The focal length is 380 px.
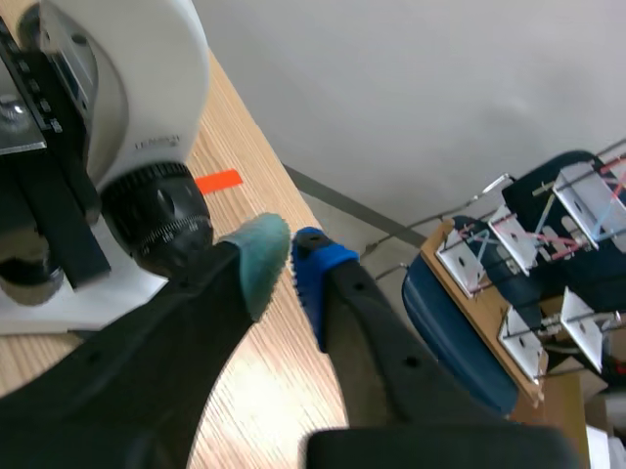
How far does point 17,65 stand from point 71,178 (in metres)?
0.054

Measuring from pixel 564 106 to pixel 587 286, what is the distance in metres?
0.505

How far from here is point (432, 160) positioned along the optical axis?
4.221ft

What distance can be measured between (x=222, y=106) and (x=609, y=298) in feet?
3.523

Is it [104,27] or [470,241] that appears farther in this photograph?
[470,241]

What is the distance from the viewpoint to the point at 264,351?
36.0cm

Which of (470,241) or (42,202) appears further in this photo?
(470,241)

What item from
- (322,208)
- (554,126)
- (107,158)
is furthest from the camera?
(322,208)

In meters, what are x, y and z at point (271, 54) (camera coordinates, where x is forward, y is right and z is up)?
(1.000, -0.126, 0.469)

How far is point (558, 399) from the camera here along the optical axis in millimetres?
1326

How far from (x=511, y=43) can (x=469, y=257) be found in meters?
0.568

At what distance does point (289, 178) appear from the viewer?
471 mm

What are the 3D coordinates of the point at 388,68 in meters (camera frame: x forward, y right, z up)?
(1.011, 0.185, 0.435)

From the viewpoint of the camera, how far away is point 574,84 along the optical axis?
99.9 cm

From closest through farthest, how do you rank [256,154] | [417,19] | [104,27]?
[104,27] < [256,154] < [417,19]

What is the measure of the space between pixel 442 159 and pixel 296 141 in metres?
0.490

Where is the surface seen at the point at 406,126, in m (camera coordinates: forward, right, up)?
(1.176, 0.268, 0.326)

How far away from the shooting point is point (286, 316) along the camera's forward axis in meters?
0.388

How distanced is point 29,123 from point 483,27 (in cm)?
100.5

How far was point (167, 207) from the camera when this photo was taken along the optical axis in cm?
20.5

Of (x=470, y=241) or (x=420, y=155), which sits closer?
(x=470, y=241)

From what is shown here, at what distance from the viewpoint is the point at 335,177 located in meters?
1.406

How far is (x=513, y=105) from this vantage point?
107.1 centimetres
